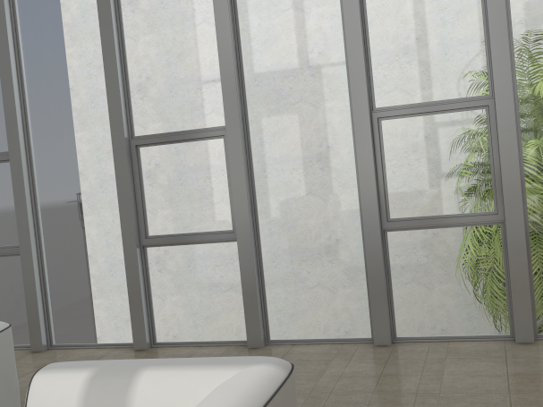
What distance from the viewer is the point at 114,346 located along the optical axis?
617 cm

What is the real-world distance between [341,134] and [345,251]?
32.5 inches

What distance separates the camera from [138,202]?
6004mm

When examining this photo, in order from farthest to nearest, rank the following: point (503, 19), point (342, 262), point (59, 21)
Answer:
point (59, 21) > point (342, 262) > point (503, 19)

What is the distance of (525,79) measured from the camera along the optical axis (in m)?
5.28

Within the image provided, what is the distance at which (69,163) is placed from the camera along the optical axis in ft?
20.2

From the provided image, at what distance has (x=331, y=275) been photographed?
571 centimetres

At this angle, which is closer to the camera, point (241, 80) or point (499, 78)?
point (499, 78)

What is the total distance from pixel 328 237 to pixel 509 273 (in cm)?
122

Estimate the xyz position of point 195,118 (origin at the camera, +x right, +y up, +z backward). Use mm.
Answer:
(-566, 632, -5869)

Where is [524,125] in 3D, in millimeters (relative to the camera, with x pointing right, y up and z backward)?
(1637, 507, -5300)

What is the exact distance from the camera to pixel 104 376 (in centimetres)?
267

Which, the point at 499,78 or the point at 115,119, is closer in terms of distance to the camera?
the point at 499,78

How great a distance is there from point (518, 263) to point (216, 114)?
2320 millimetres

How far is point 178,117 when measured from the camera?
5901mm

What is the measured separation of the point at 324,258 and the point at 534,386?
1.77 meters

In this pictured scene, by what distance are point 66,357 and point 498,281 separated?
319cm

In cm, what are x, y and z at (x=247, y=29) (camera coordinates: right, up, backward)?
(-18, 125, -571)

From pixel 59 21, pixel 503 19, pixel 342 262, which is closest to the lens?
pixel 503 19

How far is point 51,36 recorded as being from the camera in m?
6.11

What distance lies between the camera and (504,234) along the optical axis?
17.7 feet

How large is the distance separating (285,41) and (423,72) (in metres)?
0.98
